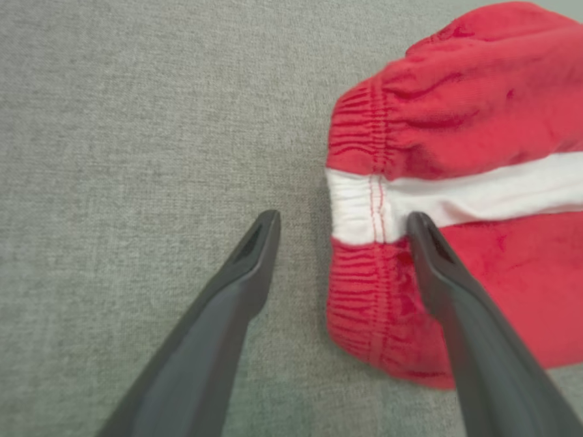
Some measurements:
> Tell me if the point at <67, 399> is farther away than the point at <73, 172>. Write 1 for yes and 0 for no.
0
> How far back from the lens is the point at <98, 257>? Use inches. A rough figure will do.
about 4 inches
> How far back from the point at <518, 182> is the point at <301, 19> along the optical axis? Use inches. A rough figure will do.
about 3 inches
> The point at <264, 202> or the point at <133, 367>, farther from camera?
the point at <264, 202>
> Find the distance between the point at <301, 19> and the point at <98, 257>. Use inches. A rough figure will do.
about 6 inches
